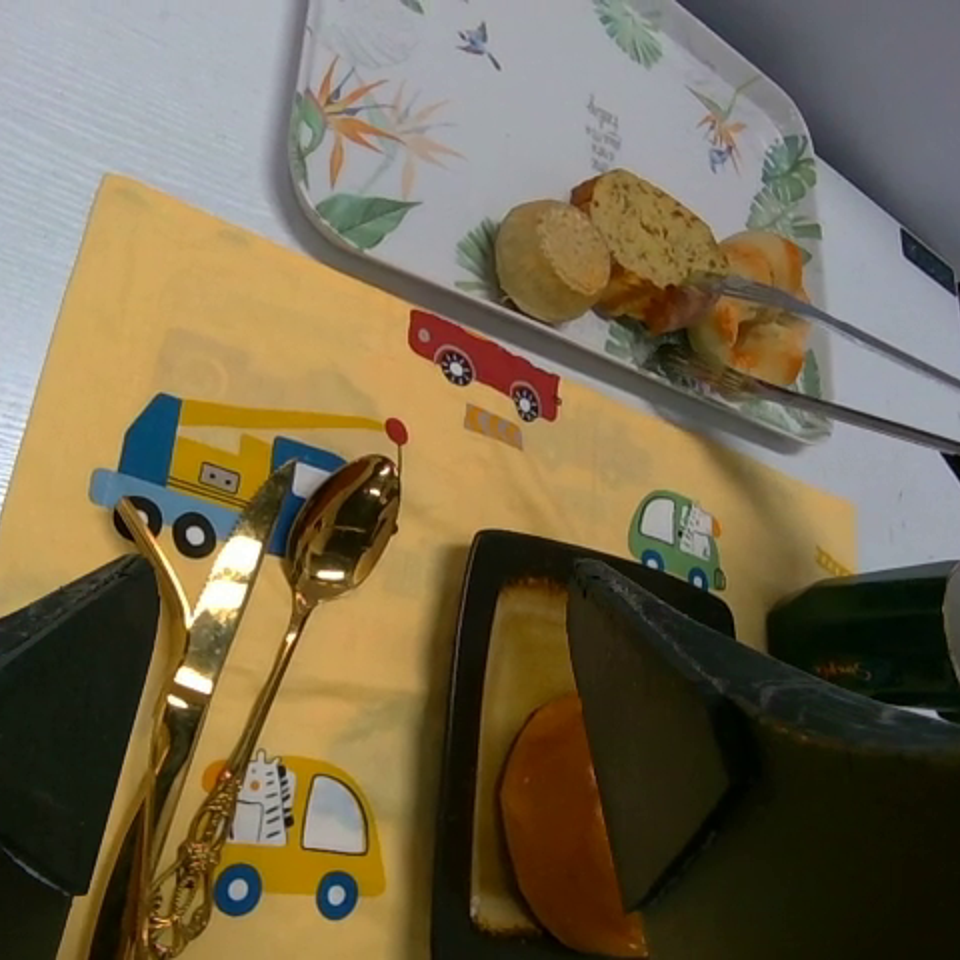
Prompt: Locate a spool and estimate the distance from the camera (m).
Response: can't see any spool

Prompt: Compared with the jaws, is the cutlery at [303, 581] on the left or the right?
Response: left

